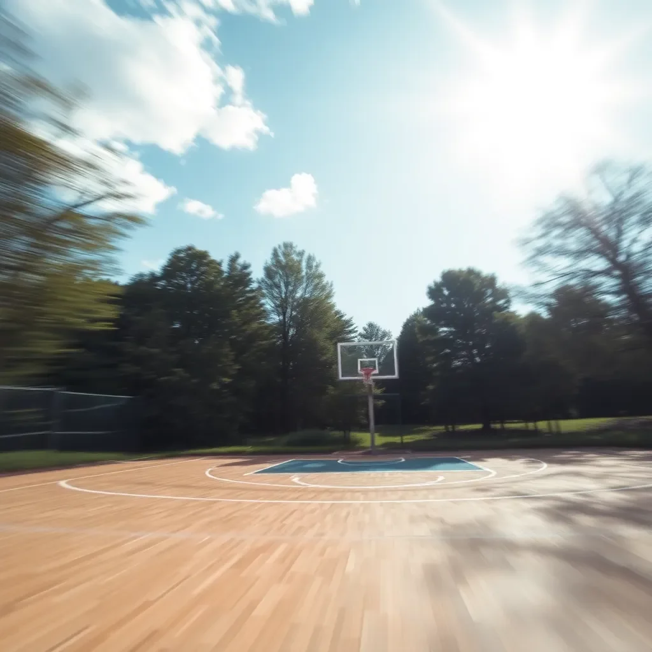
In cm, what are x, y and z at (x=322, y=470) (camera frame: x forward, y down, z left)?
(1222, 355, 9)

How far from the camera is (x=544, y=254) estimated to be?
1848 centimetres

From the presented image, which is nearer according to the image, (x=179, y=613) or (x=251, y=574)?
(x=179, y=613)

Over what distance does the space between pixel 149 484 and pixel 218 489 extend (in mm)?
1814

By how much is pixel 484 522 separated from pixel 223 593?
312 cm

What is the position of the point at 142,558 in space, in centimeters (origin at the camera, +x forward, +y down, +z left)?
(431, 200, 158)

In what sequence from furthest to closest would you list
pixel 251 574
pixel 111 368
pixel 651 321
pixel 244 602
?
1. pixel 111 368
2. pixel 651 321
3. pixel 251 574
4. pixel 244 602

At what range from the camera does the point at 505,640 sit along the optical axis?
2.52 meters

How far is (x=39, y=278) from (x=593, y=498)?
6952 millimetres

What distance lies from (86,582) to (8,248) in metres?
2.54

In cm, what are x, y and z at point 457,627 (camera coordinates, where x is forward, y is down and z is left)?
(270, 163, -71)

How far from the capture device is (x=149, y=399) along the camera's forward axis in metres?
22.4

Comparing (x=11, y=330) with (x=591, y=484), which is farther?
(x=591, y=484)

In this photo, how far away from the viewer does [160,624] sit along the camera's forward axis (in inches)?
112

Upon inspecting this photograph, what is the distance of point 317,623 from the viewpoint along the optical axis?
280cm

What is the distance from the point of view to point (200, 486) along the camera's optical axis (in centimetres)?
931

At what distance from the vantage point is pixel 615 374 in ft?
65.1

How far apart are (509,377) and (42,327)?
23.0 m

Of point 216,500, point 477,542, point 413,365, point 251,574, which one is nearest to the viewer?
point 251,574

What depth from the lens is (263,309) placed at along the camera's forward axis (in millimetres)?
30141

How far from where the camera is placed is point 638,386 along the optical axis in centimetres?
2683

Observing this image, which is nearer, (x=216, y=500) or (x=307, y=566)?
(x=307, y=566)

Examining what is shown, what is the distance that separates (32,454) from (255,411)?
16.5 m
